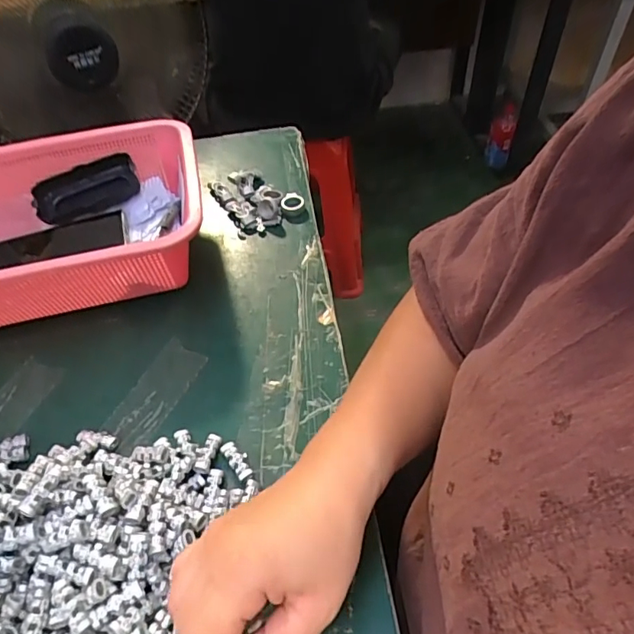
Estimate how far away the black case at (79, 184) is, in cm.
53.4
